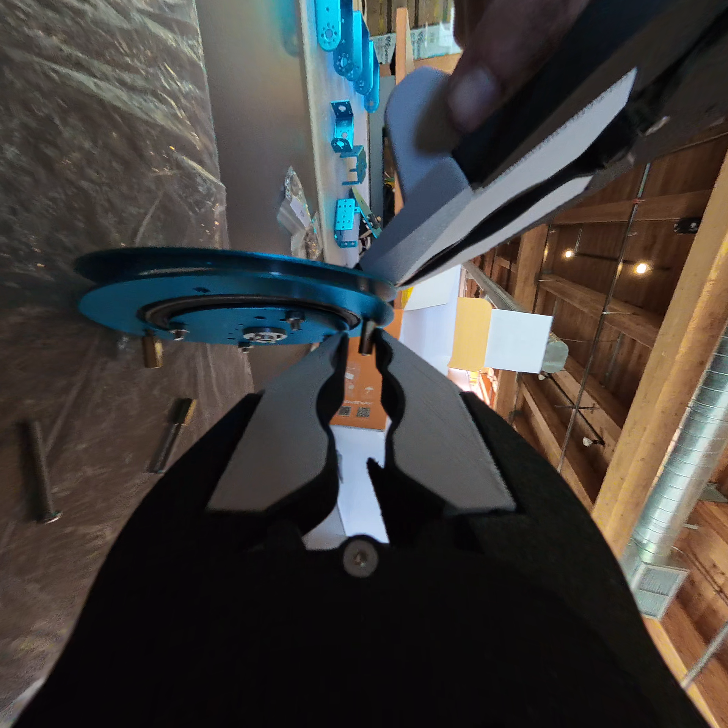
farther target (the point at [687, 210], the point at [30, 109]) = point at [687, 210]
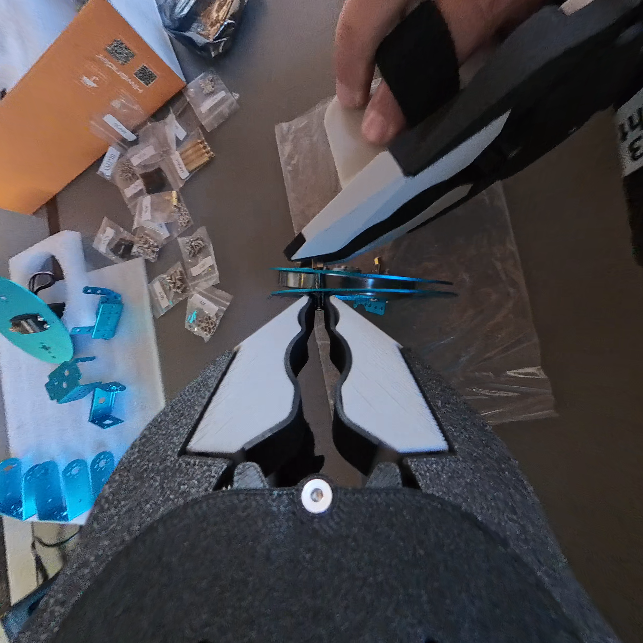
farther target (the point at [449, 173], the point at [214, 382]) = point at [449, 173]
